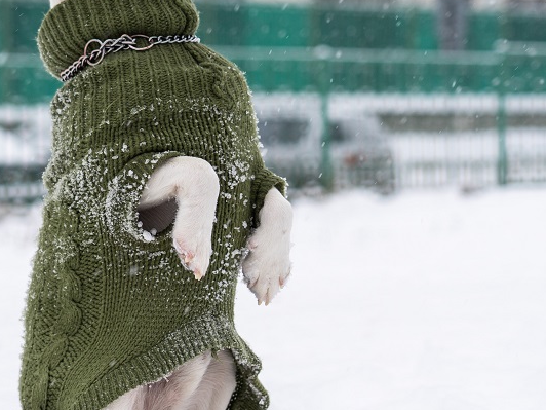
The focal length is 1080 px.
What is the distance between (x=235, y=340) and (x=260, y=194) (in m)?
0.41

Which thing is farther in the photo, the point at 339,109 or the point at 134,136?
the point at 339,109

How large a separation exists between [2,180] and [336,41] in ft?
29.5

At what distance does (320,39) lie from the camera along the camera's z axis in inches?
693

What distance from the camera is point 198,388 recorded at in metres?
3.07

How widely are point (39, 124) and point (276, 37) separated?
7740 millimetres

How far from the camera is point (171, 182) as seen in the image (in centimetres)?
263

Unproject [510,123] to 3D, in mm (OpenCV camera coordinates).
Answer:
(2617, -898, 12176)

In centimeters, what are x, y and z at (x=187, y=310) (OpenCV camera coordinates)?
(-22, 28, 282)

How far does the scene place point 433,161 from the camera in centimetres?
1169

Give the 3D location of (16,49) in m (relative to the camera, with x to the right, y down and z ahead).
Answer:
(-3.77, -2.28, 15.73)

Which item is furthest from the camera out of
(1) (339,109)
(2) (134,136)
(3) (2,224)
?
(1) (339,109)

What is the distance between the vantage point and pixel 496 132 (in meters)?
12.1

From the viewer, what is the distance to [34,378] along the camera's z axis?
2.93m

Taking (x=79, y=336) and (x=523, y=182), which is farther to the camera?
(x=523, y=182)

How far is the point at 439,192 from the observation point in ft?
38.0

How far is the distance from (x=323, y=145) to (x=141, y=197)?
27.5ft

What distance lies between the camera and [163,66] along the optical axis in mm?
2758

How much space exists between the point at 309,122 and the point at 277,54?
759 millimetres

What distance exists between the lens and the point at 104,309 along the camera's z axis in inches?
109

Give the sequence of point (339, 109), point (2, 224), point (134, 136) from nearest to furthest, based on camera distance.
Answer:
point (134, 136) → point (2, 224) → point (339, 109)

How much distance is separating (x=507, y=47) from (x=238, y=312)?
7319 millimetres

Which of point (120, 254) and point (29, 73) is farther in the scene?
point (29, 73)
